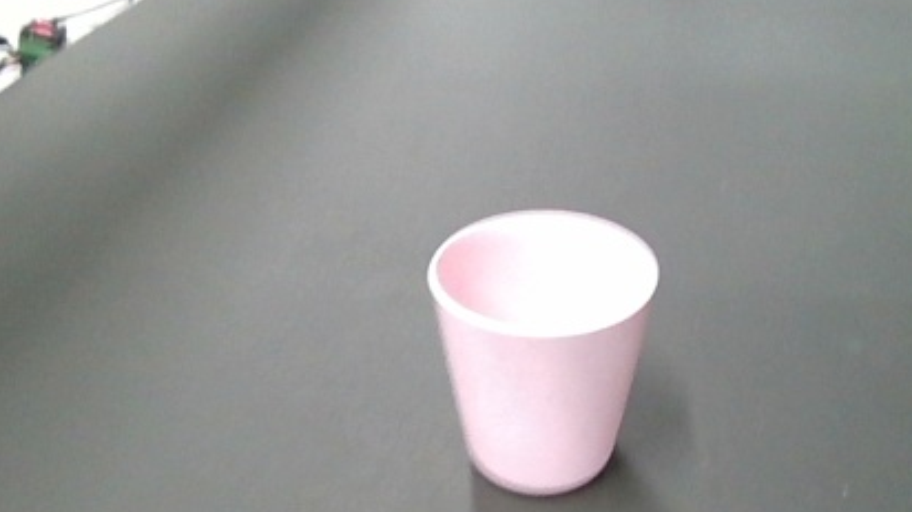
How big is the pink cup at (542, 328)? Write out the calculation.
Physical span ≈ 10.3 cm
Opposite edges: (542, 211), (542, 493)
Span in the image = 493 - 211 = 282 px
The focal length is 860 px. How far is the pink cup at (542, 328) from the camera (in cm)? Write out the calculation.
Distance = focal length × physical span / span in the image = 860 × 10.3 / 282 = 31.4 cm
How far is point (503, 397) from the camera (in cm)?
28.4
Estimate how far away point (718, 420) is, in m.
0.35
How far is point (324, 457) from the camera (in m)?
0.34
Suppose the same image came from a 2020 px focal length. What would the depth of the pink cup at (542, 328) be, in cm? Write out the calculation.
Distance = focal length × physical span / span in the image = 2020 × 10.3 / 282 = 73.8 cm
